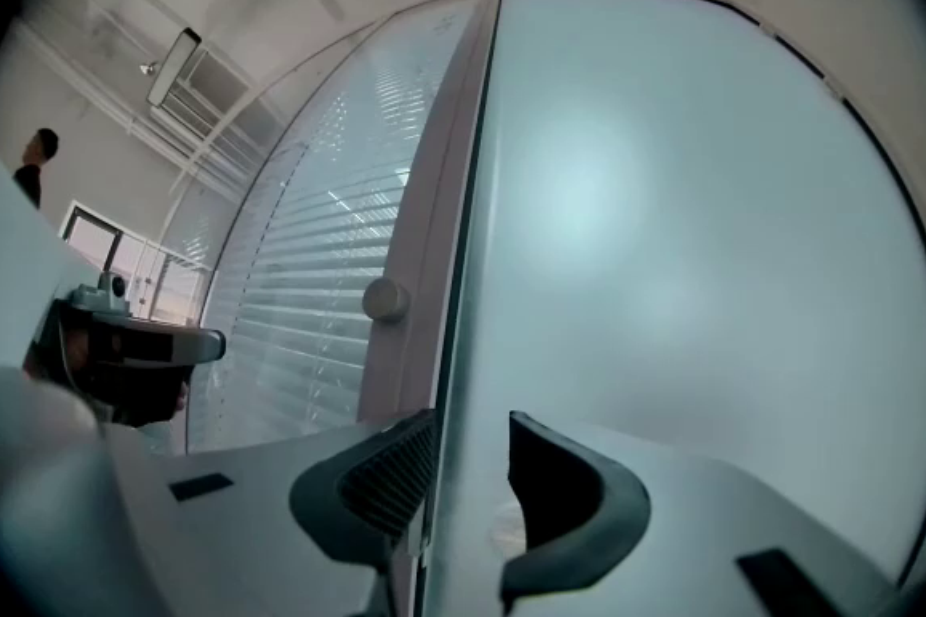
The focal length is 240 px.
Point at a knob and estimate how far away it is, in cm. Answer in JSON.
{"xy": [385, 298], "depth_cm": 16.3}
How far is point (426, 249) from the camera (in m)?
0.17
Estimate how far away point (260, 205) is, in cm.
31.5
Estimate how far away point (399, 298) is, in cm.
16.1
